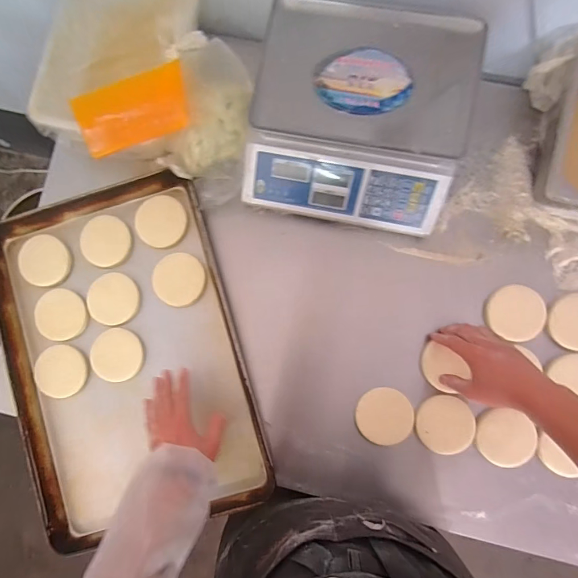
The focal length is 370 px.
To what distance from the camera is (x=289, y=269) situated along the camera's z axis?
0.75 metres

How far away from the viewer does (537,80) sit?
2.349ft

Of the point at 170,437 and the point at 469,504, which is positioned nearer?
the point at 170,437

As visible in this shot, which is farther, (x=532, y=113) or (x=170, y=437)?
(x=532, y=113)

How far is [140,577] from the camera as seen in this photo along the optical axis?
353 mm

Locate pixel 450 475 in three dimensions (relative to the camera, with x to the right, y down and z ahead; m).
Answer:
(0.304, 0.358, 0.687)

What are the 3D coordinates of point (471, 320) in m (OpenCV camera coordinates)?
(0.316, 0.062, 0.678)

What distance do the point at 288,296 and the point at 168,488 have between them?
1.411ft

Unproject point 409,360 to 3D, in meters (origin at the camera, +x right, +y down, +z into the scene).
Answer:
(0.233, 0.147, 0.741)

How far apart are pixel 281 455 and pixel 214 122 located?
1.972ft

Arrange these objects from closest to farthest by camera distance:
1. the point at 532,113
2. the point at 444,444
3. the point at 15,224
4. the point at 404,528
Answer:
the point at 404,528, the point at 444,444, the point at 15,224, the point at 532,113

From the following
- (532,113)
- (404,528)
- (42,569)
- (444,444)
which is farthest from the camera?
(42,569)

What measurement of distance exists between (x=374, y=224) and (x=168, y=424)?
47.5 cm

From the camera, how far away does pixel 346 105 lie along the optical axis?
0.65m

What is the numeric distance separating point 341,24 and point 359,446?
75.9 cm

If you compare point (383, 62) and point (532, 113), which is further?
point (532, 113)

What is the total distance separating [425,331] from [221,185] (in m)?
0.46

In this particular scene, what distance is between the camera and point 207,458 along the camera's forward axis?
489mm

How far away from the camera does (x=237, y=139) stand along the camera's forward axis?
26.41 inches

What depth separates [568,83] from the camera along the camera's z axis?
69.7cm

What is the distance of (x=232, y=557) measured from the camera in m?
0.54

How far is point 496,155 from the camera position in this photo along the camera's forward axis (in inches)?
29.51

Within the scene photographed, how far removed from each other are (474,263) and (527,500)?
42.5cm
